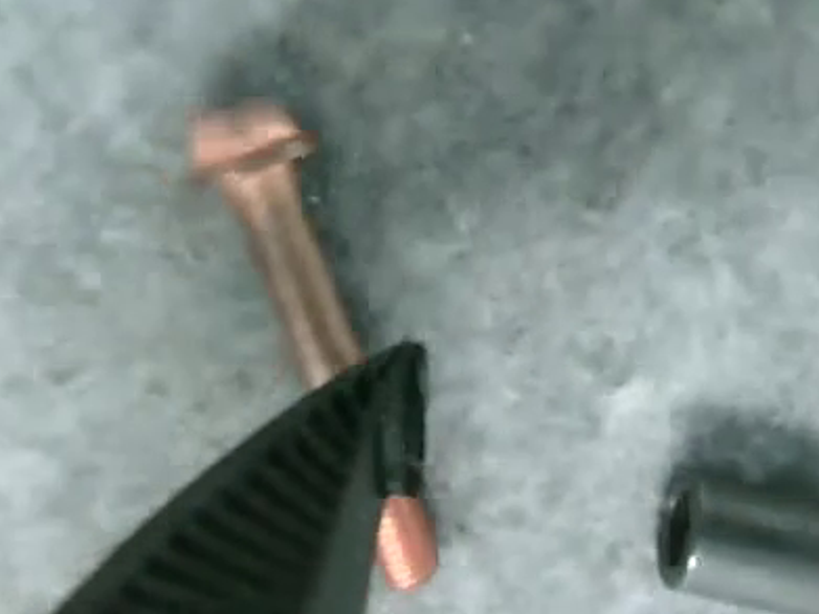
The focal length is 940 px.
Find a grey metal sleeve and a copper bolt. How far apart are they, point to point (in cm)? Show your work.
Grey metal sleeve: pixel (801, 558), depth ≈ 13.9 cm
Copper bolt: pixel (248, 145), depth ≈ 12.5 cm
Offset across the image ≈ 9.8 cm
Depth offset = 13.9 - 12.5 = 1.4 cm
Distance = sqrt(offset across the image^2 + depth offset^2) = sqrt(9.8^2 + 1.4^2) = 9.9 cm
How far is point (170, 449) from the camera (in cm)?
13.6
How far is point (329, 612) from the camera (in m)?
0.09
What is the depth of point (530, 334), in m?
0.14
